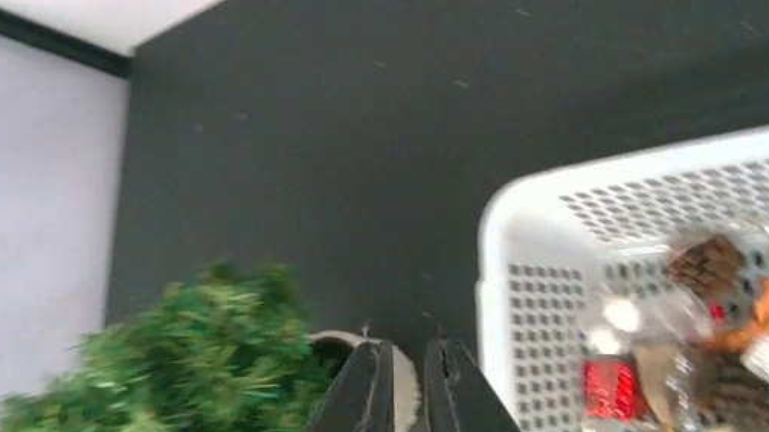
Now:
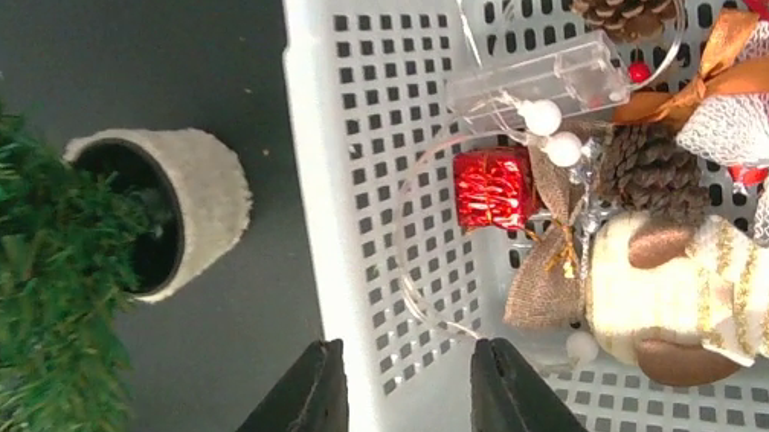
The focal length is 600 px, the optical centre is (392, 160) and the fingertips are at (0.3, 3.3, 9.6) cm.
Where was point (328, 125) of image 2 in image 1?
[505, 333]
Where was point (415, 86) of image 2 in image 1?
[558, 316]
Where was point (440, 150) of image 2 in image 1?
[574, 363]
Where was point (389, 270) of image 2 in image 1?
out of view
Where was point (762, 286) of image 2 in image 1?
out of view
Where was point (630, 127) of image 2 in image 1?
[713, 353]
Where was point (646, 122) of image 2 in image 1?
[723, 351]
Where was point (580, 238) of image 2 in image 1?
out of view
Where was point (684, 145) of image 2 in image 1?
[751, 368]
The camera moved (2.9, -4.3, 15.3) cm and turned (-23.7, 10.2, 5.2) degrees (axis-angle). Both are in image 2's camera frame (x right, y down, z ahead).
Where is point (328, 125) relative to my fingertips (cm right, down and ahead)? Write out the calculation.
Match in image 1: (505, 333)
Lens distortion: small
Corrected for the turn = (505, 333) rotated by (23.7, -10.2, -5.2) degrees = (397, 73)
Parallax in x = 397 − 328 = 69 px
Pixels from centre = 397 − 392 = 5 px
Depth = (focal length × move right − pixels from centre × move ahead) / parallax = (600 × 2.9 − 5 × 15.3) / 69 = (1740 − 76.5) / 69 = 1663.5 / 69 = 24.1 cm
Right of the camera = (x − centre x) × depth / focal length = (328 − 392) × 24.1 / 600 = -2.6 cm
Down from the camera = (y − centre y) × depth / focal length = (125 − 160) × 24.1 / 600 = -1.4 cm
Offset = (right, down, depth) − fingertips = (-2.6, -1.4, 24.1) − (0.3, 3.3, 9.6) = (-2.9, -4.7, 14.5) cm
Between the fingers? no
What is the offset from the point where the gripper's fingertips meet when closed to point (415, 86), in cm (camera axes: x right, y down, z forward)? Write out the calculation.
Match in image 1: (558, 316)
Lens distortion: small
Corrected for the turn = (558, 316) rotated by (23.7, -10.2, -5.2) degrees = (446, 52)
Parallax in y = 52 − 86 = -34 px
Pixels from centre = 52 − 160 = -108 px
Depth = (focal length × move down − pixels from centre × move ahead) / parallax = (600 × (-4.3) − (-108) × 15.3) / (-34) = (-2580 − (-1652.4)) / (-34) = -927.6 / (-34) = 27.3 cm
Right of the camera = (x − centre x) × depth / focal length = (415 − 392) × 27.3 / 600 = 1.0 cm
Down from the camera = (y − centre y) × depth / focal length = (86 − 160) × 27.3 / 600 = -3.4 cm
Offset = (right, down, depth) − fingertips = (1.0, -3.4, 27.3) − (0.3, 3.3, 9.6) = (0.7, -6.7, 17.7) cm
Between the fingers? no
